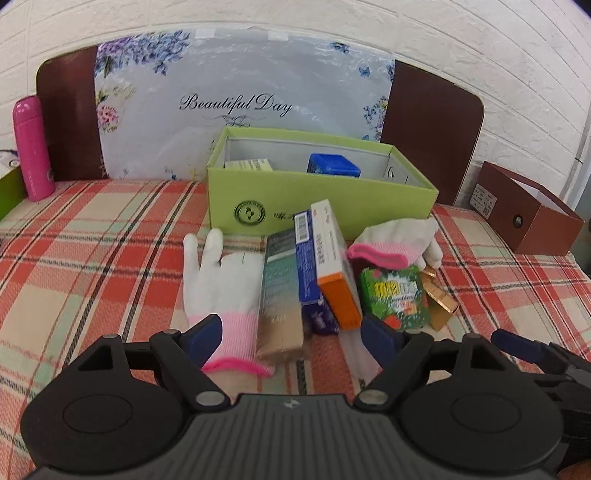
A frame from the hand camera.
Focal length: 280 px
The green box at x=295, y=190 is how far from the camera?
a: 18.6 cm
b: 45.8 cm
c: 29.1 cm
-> c
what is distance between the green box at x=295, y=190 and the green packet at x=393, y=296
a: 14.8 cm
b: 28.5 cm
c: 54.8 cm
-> a
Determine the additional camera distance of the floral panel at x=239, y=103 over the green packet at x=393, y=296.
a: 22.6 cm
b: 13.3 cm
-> b
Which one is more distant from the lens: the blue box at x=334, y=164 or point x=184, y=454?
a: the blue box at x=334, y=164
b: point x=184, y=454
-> a
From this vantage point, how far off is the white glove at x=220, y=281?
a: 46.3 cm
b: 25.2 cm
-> b
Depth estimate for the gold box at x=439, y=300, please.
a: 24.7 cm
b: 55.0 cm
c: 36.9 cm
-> a
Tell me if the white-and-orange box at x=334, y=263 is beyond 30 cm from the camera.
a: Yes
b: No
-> b
